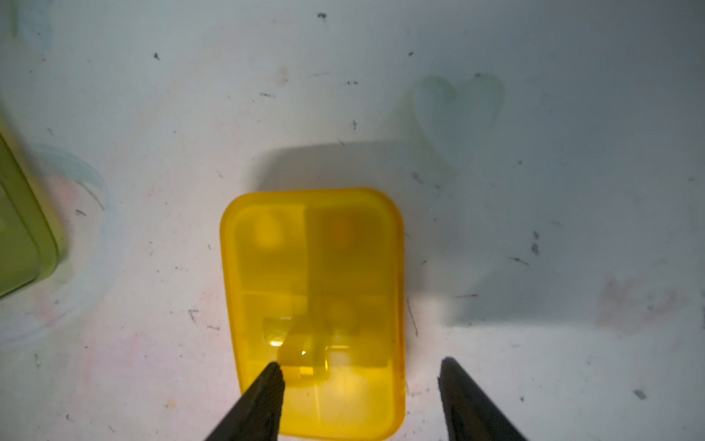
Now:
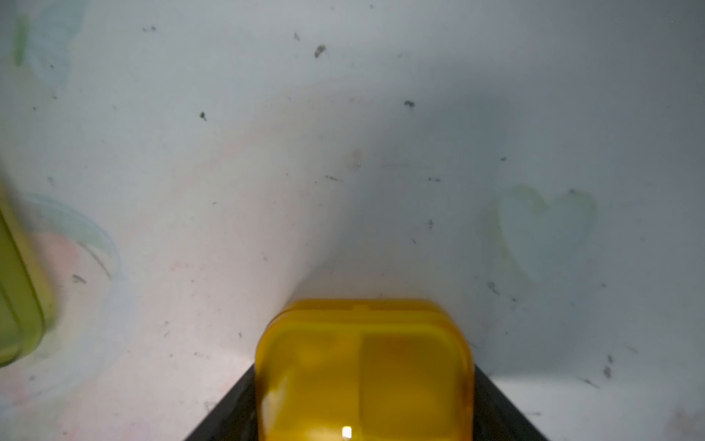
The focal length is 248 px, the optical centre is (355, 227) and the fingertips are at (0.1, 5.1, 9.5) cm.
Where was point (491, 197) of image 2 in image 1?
[404, 91]
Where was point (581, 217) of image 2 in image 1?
[489, 98]
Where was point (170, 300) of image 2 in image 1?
[151, 222]
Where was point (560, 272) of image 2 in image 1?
[476, 155]
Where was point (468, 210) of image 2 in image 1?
[385, 107]
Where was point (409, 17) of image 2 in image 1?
out of view
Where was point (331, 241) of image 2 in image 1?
[272, 153]
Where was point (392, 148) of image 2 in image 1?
[313, 60]
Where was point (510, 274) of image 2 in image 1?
[431, 162]
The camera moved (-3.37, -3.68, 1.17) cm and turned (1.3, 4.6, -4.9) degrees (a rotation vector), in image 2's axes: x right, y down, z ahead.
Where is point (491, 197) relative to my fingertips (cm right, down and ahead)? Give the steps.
Same point in image 1: (404, 91)
Lens distortion: small
Without the rotation = (404, 91) rotated by (-1.3, -4.6, 4.9) degrees = (394, 104)
Disparity in x = 394 - 491 = -97 px
Pixels from centre = 394 - 355 = 39 px
Depth = (focal length × move right - pixels from centre × move ahead) / disparity = (248 × (-3.37) - 39 × 1.17) / (-97) = (-835.76 - 45.63) / (-97) = -881.39 / (-97) = 9.1 cm
Right of the camera = (x - centre x) × depth / focal length = (491 - 355) × 9.1 / 248 = 5.0 cm
Down from the camera = (y - centre y) × depth / focal length = (197 - 227) × 9.1 / 248 = -1.1 cm
From the fingertips = (right, down, depth) - fingertips = (5.0, -1.1, 9.1) - (0.1, 5.1, 9.5) = (4.9, -6.2, -0.4) cm
Between the fingers? no
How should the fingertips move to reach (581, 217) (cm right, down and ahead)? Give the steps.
Same point in image 1: (489, 98)
Lens distortion: small
Without the rotation = (489, 98) rotated by (-1.3, -4.6, 4.9) degrees = (473, 120)
Disparity in x = 473 - 581 = -108 px
Pixels from centre = 473 - 355 = 118 px
Depth = (focal length × move right - pixels from centre × move ahead) / disparity = (248 × (-3.37) - 118 × 1.17) / (-108) = (-835.76 - 138.06) / (-108) = -973.82 / (-108) = 9.0 cm
Right of the camera = (x - centre x) × depth / focal length = (581 - 355) × 9.0 / 248 = 8.2 cm
Down from the camera = (y - centre y) × depth / focal length = (217 - 227) × 9.0 / 248 = -0.4 cm
From the fingertips = (right, down, depth) - fingertips = (8.2, -0.4, 9.0) - (0.1, 5.1, 9.5) = (8.1, -5.5, -0.5) cm
Between the fingers? no
